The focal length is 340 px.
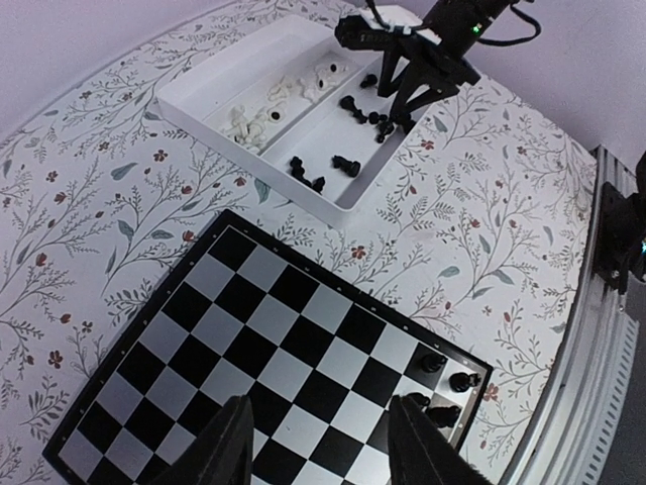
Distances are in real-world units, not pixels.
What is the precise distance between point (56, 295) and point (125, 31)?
1.398 feet

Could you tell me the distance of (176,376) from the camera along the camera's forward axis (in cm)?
23.2

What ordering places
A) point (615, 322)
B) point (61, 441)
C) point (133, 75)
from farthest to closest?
point (133, 75) → point (615, 322) → point (61, 441)

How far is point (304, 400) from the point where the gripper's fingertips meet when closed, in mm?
160

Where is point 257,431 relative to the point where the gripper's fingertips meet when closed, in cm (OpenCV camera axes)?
(-4.6, 9.0, 12.8)

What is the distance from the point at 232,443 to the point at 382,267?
0.844 feet

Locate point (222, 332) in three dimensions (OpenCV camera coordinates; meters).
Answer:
(-0.075, 0.074, 0.253)

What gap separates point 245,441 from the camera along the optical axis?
0.08 m

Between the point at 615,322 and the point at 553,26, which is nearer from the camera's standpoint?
the point at 615,322

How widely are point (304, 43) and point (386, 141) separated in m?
0.22

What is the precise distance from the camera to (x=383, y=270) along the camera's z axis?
314mm

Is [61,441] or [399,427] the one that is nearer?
[399,427]

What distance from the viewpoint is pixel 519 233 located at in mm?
357

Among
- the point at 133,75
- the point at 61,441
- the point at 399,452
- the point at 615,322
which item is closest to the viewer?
the point at 399,452

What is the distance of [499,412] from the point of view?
0.855 feet

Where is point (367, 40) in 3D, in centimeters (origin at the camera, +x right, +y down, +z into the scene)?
(4.2, -17.3, 26.8)

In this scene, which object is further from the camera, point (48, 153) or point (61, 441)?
point (48, 153)

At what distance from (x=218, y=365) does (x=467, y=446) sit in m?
0.22

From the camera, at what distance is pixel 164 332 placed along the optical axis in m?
0.24

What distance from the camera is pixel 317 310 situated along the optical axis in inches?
10.71

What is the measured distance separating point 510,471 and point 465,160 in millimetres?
353

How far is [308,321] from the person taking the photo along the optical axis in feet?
0.87

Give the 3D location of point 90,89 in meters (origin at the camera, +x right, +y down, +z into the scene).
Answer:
(-0.328, -0.211, 0.385)

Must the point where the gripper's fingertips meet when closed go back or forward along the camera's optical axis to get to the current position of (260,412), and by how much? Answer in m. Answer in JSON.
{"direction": "forward", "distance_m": 0.135}

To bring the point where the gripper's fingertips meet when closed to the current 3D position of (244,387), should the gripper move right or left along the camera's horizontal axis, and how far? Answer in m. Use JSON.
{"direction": "left", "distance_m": 0.056}

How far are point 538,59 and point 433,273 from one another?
0.47 meters

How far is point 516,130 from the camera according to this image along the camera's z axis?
0.45m
